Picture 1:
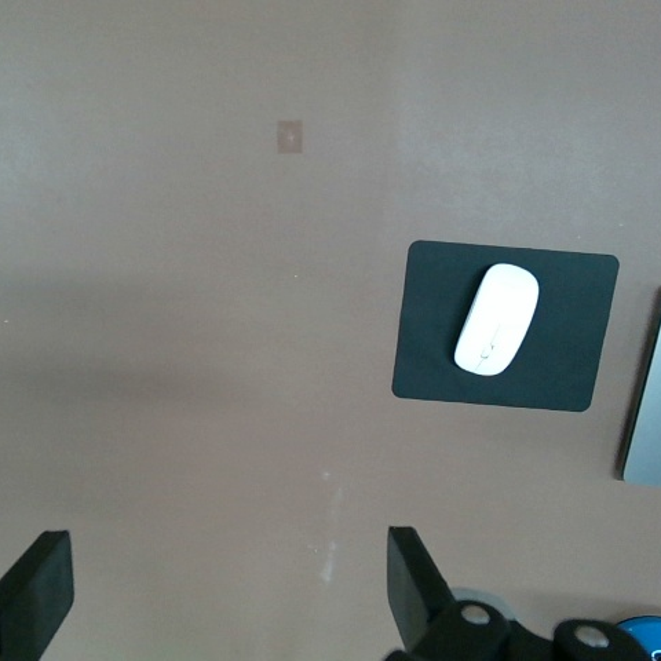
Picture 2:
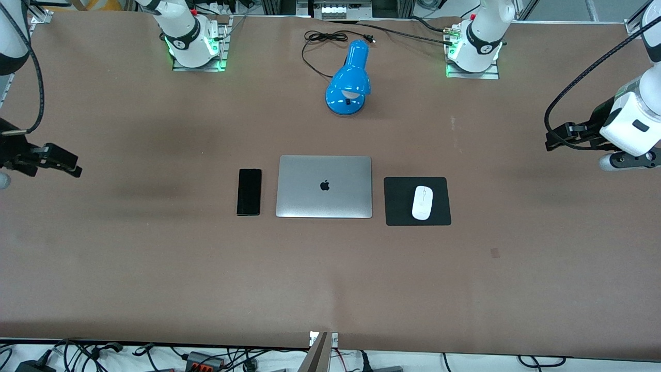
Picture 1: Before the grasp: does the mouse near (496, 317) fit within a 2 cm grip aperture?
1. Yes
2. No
2.
